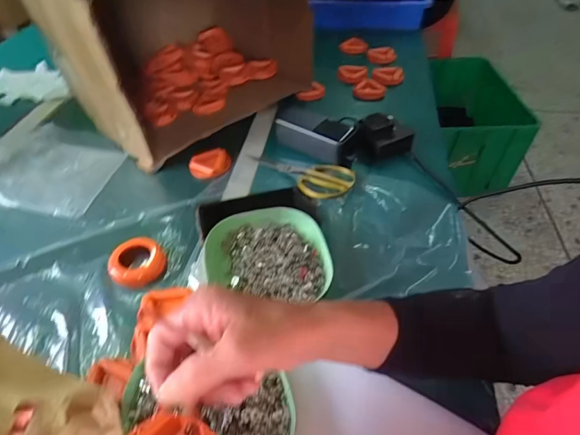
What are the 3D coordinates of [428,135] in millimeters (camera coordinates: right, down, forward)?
(518, -305, 1389)

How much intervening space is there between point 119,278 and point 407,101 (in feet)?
3.528

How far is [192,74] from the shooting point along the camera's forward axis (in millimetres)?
825

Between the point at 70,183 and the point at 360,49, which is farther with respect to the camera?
the point at 360,49

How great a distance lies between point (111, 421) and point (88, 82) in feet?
1.629

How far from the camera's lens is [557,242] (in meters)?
1.554

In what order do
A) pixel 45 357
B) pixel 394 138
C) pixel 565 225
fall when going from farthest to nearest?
1. pixel 565 225
2. pixel 394 138
3. pixel 45 357

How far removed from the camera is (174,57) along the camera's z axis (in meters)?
0.824

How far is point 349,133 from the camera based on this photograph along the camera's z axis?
1.913 feet

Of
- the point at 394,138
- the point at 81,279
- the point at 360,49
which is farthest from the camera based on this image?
the point at 360,49

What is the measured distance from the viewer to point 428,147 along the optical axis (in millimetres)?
1424

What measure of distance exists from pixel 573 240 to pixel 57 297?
182.5 cm

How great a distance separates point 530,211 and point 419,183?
143.8 cm

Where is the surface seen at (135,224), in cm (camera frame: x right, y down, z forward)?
(-22.1, 1.0, 52.6)

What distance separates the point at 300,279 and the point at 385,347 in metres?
0.156

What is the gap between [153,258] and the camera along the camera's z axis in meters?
0.476

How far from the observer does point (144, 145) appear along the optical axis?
58.8 centimetres

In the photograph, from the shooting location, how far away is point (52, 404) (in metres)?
0.261

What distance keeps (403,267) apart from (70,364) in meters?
0.393

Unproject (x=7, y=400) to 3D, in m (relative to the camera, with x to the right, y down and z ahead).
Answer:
(-0.197, 0.128, 0.257)

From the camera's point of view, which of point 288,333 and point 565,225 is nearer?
point 288,333

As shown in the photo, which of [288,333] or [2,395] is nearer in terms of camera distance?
[288,333]

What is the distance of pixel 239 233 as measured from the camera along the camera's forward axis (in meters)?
0.477
